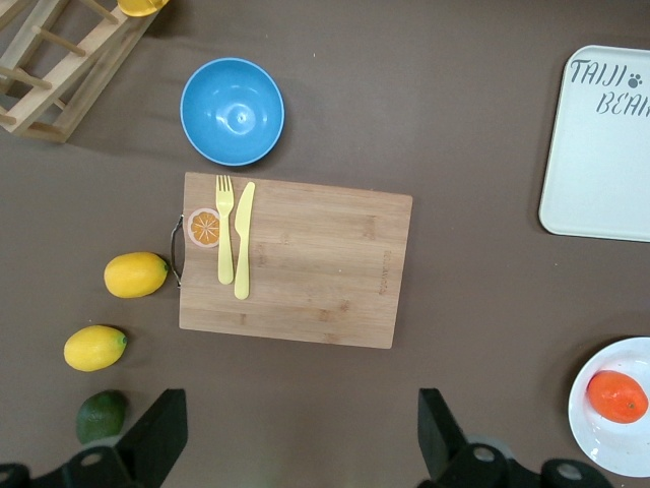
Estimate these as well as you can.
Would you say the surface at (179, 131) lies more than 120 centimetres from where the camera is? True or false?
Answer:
false
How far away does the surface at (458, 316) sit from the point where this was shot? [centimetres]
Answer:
62.1 centimetres
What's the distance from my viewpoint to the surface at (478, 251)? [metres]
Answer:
0.605 metres
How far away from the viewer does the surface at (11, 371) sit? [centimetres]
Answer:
62.4 centimetres
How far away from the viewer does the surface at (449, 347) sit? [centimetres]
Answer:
62.9 centimetres
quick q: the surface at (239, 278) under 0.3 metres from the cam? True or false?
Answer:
false
